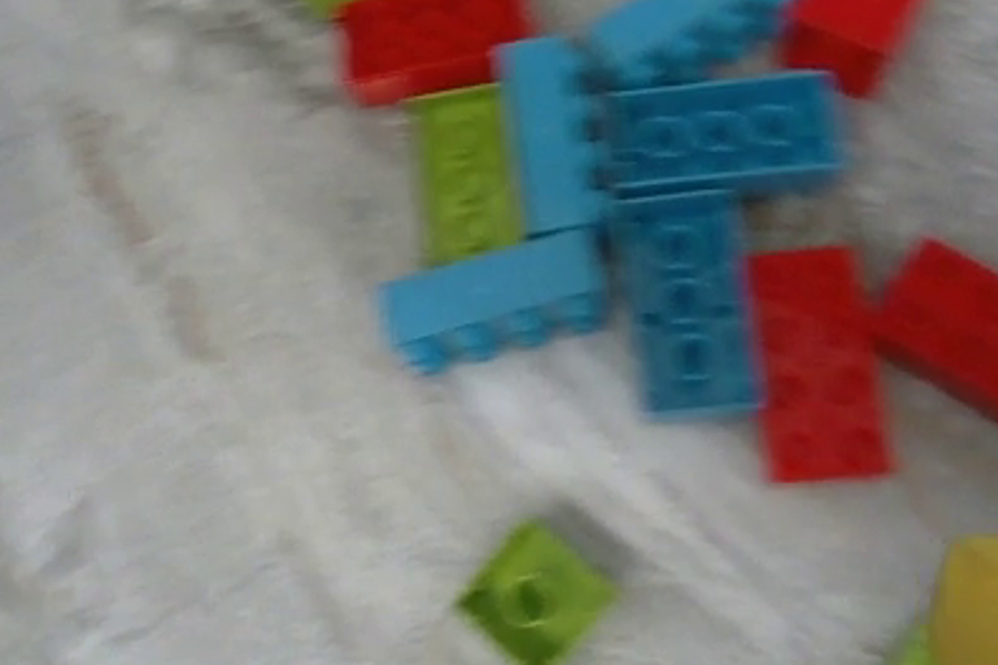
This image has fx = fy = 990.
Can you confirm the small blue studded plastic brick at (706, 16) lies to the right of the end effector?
yes
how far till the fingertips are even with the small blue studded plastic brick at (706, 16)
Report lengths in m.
Still 0.225 m.
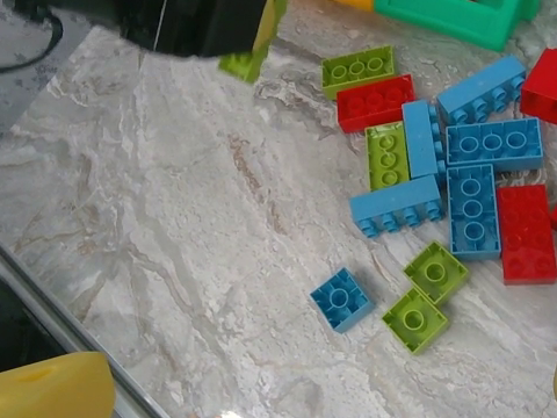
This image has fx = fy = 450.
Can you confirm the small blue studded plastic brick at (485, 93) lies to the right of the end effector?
yes
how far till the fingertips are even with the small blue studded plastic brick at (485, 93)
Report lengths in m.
Still 0.262 m.
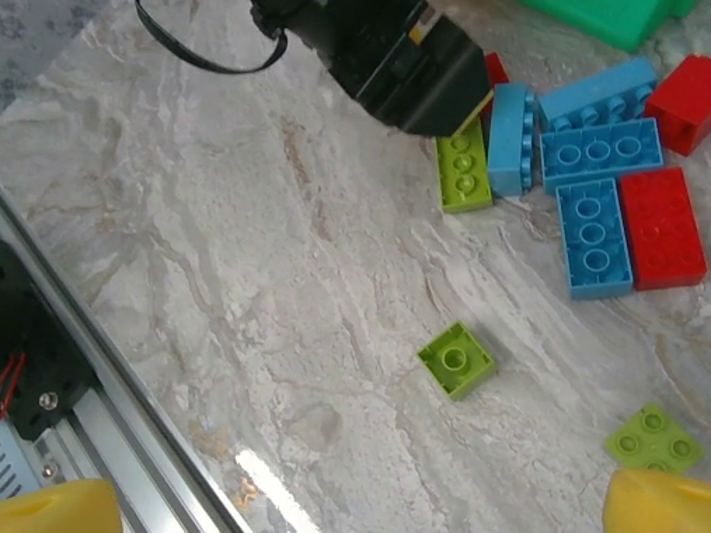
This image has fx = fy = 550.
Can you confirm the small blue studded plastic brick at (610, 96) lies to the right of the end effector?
yes
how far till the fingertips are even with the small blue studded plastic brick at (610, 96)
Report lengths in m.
Still 0.265 m.
